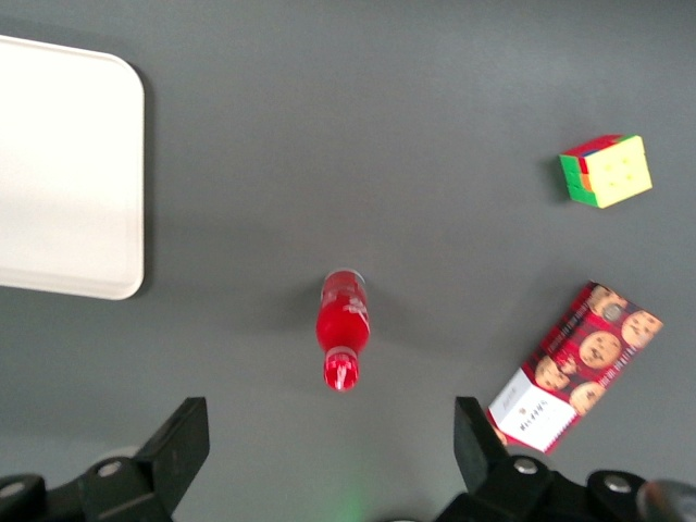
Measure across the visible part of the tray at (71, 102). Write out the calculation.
Physical size ≈ 26.9 cm
Opposite edges: (71, 48), (71, 293)
Apparent size = 293 − 48 = 245 px
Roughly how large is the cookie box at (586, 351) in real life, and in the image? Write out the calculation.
Physical size ≈ 22.7 cm
Opposite edges: (515, 442), (628, 300)
Apparent size = √((628 − 515)² + (442 − 300)²) = 181 px
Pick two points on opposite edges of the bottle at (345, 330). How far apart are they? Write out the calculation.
Physical size ≈ 5.0 cm
Opposite edges: (317, 330), (369, 330)
Apparent size = 369 − 317 = 52 px
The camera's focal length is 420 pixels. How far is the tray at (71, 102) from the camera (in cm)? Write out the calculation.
Depth = focal length × physical size ÷ apparent size = 420 × 26.9 ÷ 245 = 46.1 cm
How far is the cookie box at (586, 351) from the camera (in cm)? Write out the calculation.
Depth = focal length × physical size ÷ apparent size = 420 × 22.7 ÷ 181 = 52.7 cm
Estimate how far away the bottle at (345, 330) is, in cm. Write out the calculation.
Depth = focal length × physical size ÷ apparent size = 420 × 5.0 ÷ 52 = 40.4 cm
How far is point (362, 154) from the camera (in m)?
0.463
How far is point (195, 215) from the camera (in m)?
0.477
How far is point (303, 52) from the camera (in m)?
0.429
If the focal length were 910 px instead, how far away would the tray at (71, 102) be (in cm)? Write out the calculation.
Depth = focal length × physical size ÷ apparent size = 910 × 26.9 ÷ 245 = 99.9 cm
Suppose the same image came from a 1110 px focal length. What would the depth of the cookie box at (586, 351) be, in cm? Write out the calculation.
Depth = focal length × physical size ÷ apparent size = 1110 × 22.7 ÷ 181 = 139.2 cm
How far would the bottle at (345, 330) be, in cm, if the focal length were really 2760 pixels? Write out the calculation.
Depth = focal length × physical size ÷ apparent size = 2760 × 5.0 ÷ 52 = 265.4 cm
